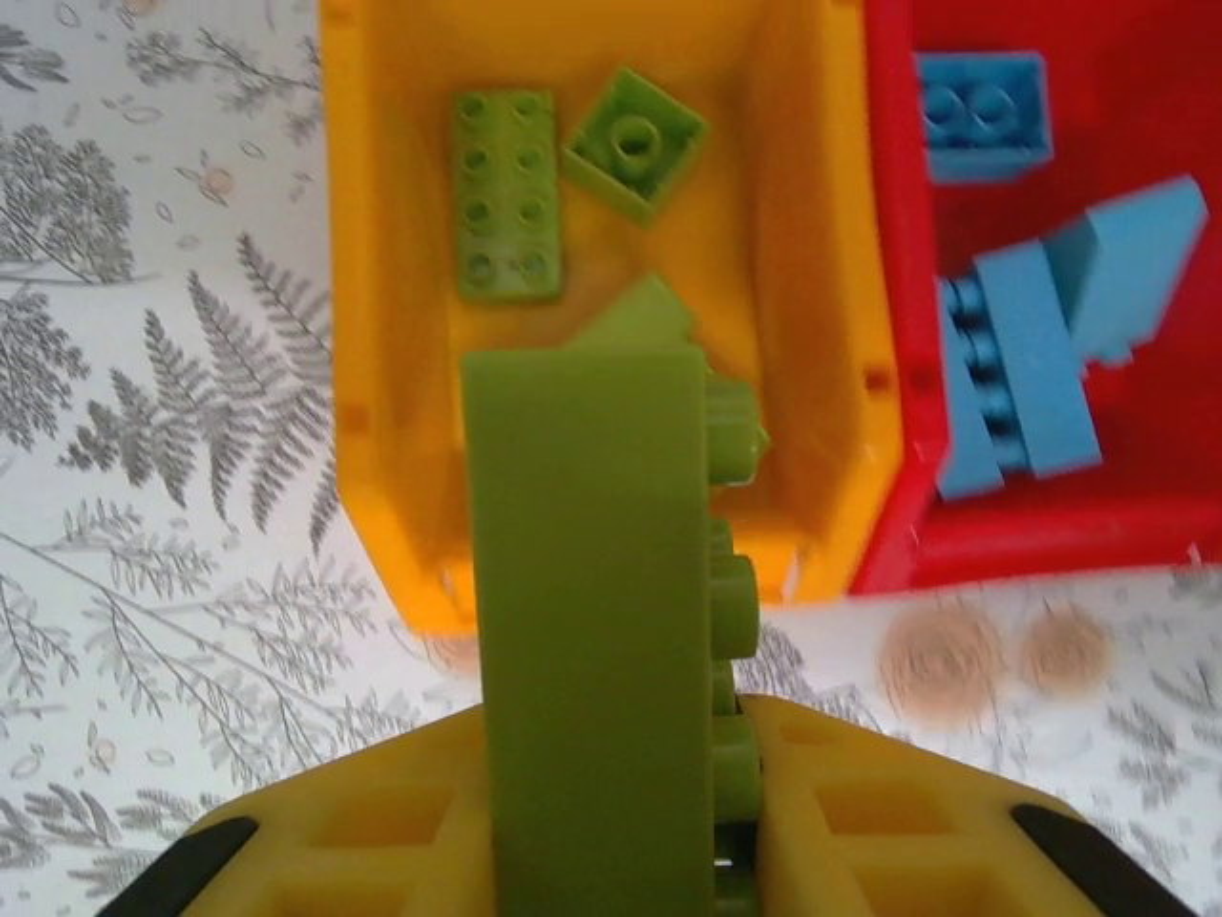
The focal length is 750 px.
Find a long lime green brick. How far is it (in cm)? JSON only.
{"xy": [594, 633], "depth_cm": 6.0}
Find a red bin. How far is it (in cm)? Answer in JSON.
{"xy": [905, 484], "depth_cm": 16.9}
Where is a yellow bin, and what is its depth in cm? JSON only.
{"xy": [365, 383], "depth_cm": 15.8}
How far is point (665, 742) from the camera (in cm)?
6.1
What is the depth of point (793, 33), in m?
0.180
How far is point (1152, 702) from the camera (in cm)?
24.2
